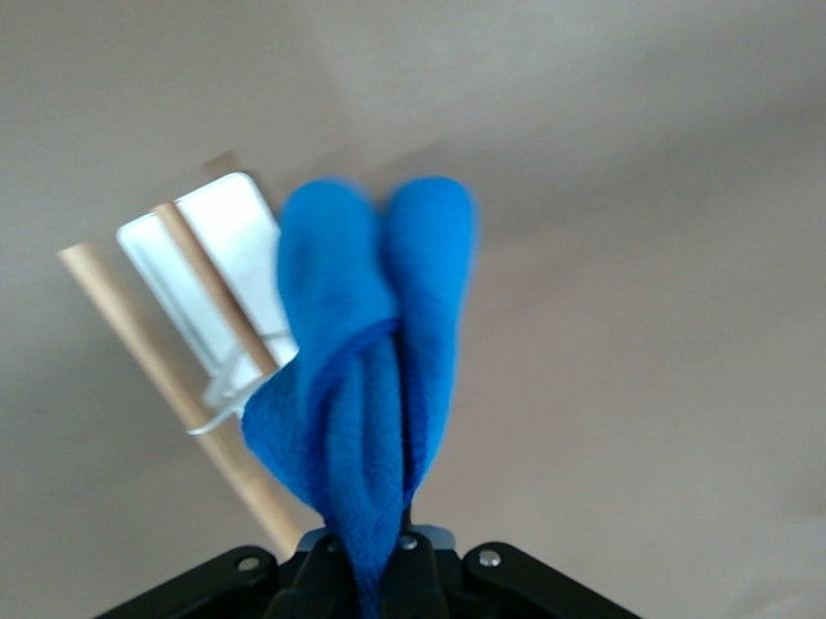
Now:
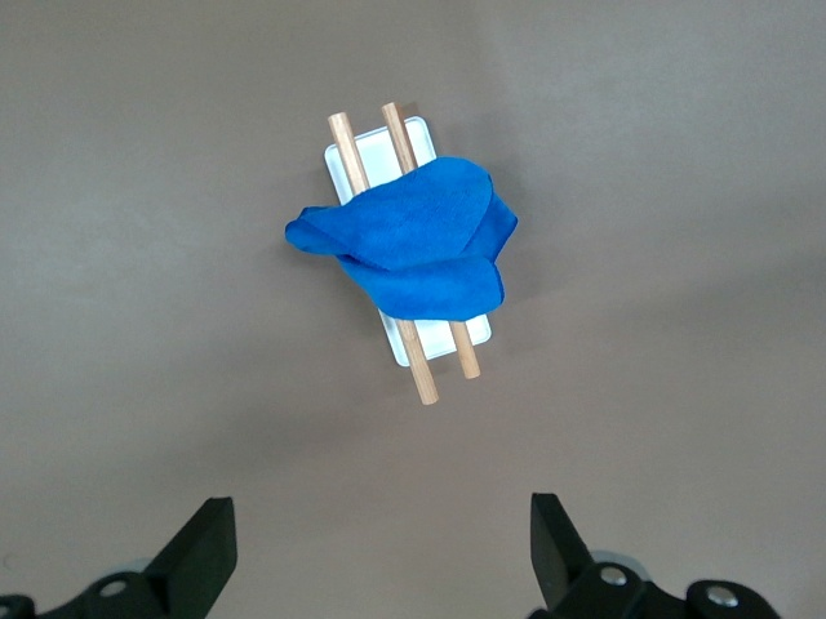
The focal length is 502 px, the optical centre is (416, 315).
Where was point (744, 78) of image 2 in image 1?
[643, 74]
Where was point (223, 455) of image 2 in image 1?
[86, 595]
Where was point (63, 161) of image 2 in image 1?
out of view
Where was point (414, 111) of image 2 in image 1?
[231, 165]
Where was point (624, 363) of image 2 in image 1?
[536, 417]
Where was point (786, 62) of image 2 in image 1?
[690, 51]
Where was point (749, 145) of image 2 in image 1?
[655, 156]
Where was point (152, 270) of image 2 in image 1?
out of view
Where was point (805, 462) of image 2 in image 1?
[731, 478]
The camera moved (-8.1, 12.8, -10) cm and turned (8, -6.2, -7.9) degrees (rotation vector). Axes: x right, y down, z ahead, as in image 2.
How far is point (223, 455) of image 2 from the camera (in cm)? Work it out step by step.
Match in image 1: (86, 595)
Lens distortion: small
Without the rotation = (86, 595) rotated by (-8, 6.2, 7.9) degrees = (96, 624)
Parallax in y = 624 - 455 = 169 px
Pixels from centre = 624 - 315 = 309 px
Depth = (focal length · move down - pixels from centre · move ahead) / parallax = (502 · 12.8 - 309 · (-10)) / 169 = (6425.6 - (-3090)) / 169 = 9515.6 / 169 = 56.3 cm
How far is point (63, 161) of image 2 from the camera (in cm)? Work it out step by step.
Match in image 1: out of view, so can't triangulate
Depth ≈ 50.0 cm
